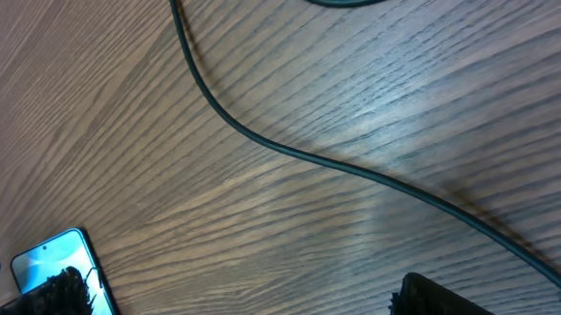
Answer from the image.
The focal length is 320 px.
the phone seen at x=66, y=250 left-right relation to gripper - left
end effector advance needed to reach the phone seen at x=66, y=250 - 16.9 cm
